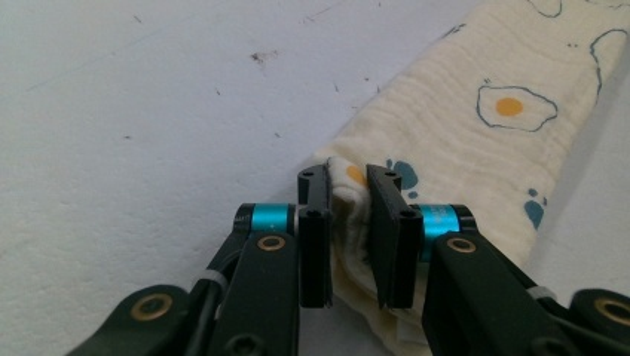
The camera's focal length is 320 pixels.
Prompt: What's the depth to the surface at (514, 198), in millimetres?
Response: I'd say 103 millimetres.

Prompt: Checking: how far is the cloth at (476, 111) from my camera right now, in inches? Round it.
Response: I'd say 5 inches.

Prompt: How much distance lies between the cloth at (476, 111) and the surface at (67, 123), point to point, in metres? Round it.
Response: roughly 0.16 metres

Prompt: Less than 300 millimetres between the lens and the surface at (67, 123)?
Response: Yes

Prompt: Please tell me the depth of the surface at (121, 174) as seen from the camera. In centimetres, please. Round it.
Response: Close to 11 centimetres.

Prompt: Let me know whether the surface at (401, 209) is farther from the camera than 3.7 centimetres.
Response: Yes

